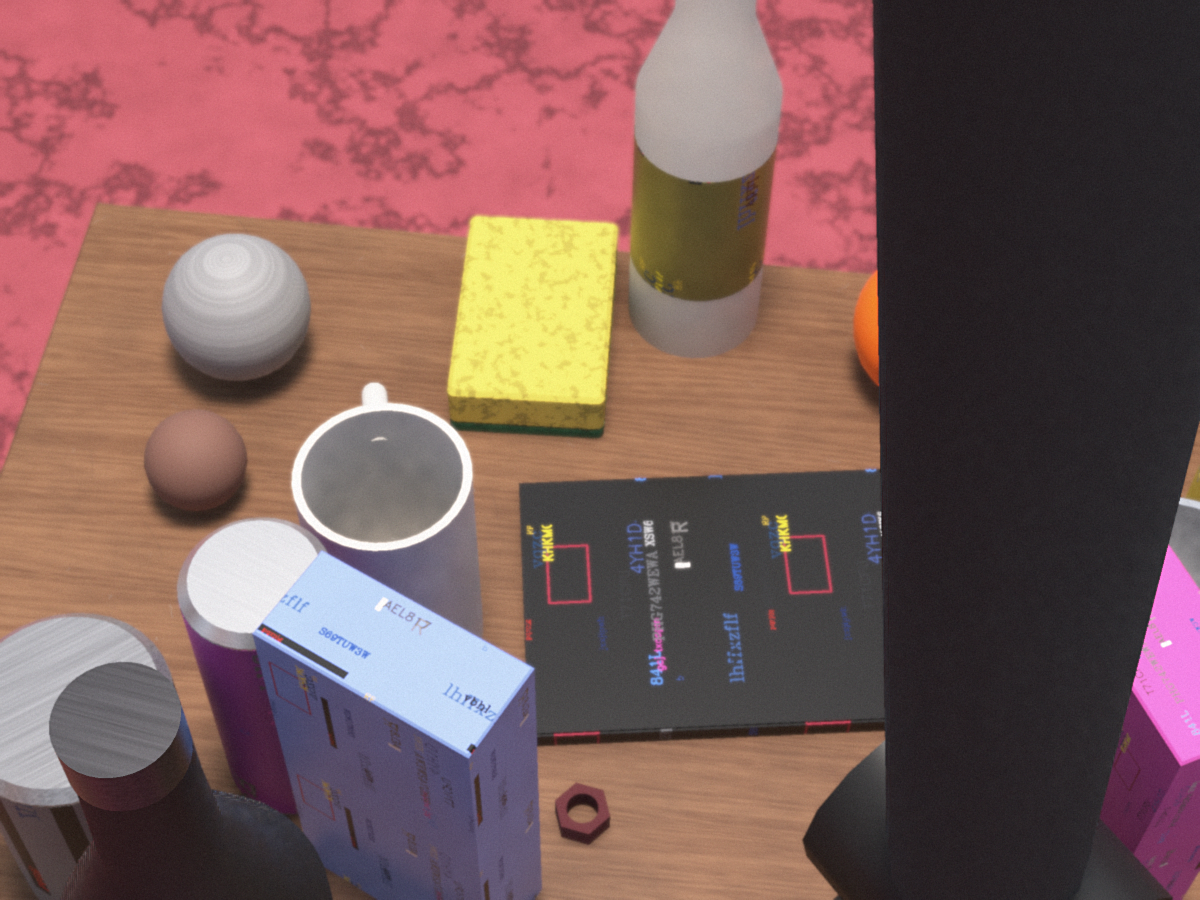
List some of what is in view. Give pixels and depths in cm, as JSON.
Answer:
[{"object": "box", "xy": [403, 741], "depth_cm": 61.7}, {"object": "ball", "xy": [236, 307], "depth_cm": 84.4}]

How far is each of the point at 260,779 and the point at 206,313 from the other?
0.694ft

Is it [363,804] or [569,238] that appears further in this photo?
[569,238]

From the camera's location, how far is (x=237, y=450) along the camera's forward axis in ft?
2.732

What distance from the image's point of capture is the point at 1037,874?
52.2cm

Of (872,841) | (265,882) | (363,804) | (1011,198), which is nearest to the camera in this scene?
(1011,198)

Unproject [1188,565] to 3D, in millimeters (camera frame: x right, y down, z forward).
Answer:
(222, 44, 752)

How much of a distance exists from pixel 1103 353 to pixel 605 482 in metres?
0.554

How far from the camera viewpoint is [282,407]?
885 mm

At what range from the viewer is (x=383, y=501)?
31.29 inches

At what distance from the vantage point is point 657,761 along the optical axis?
30.87 inches

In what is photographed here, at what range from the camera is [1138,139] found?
0.848ft

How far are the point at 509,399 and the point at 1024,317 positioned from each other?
22.37 inches

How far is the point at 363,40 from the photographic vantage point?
190.4cm

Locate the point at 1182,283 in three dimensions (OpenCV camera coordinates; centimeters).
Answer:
(8.6, -2.4, 29.2)

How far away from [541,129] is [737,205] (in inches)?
40.77

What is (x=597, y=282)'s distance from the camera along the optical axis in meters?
0.892

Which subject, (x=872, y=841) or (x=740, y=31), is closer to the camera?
(x=872, y=841)
